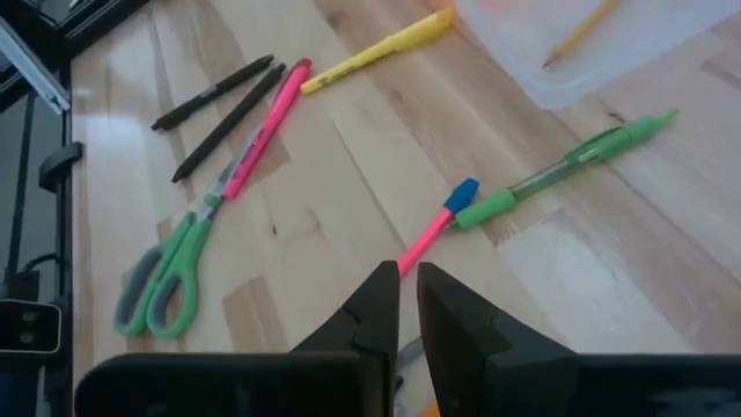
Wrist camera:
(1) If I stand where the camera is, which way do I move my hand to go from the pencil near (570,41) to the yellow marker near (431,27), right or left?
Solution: left
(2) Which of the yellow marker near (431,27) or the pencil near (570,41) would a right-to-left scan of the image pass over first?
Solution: the pencil
